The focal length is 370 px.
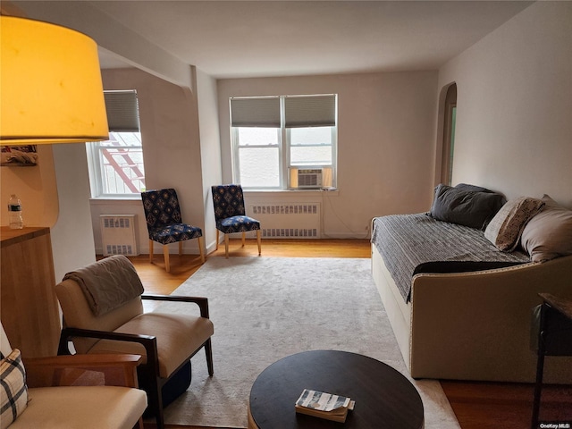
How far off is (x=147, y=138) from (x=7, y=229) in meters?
3.13

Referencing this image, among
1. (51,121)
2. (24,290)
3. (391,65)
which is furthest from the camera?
(391,65)

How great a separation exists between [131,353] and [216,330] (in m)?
1.10

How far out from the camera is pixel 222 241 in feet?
18.7

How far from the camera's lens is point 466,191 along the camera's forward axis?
3.41 m

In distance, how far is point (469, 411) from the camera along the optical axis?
1965 mm

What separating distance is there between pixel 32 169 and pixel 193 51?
2189mm

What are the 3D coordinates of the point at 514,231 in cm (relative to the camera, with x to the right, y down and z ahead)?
(148, 11, 238)

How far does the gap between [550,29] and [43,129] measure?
3.10m

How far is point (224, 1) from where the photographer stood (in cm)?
256

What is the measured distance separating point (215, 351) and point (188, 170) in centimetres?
289

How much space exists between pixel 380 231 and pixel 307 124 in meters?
2.59

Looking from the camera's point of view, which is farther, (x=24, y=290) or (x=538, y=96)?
(x=538, y=96)

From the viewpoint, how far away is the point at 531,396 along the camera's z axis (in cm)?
206

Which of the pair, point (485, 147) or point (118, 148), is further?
point (118, 148)

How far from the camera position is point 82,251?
2.72 metres

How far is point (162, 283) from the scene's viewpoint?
3982 mm

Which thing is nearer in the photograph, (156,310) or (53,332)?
(53,332)

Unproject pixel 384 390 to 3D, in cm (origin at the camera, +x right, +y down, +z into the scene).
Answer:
(40, 71, 147)

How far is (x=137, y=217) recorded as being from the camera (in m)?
5.11

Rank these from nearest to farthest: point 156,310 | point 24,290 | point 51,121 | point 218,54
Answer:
point 51,121 → point 24,290 → point 156,310 → point 218,54

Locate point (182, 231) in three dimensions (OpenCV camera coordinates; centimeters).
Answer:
(-125, 21, 443)

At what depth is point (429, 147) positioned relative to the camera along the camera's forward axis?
5.37 m
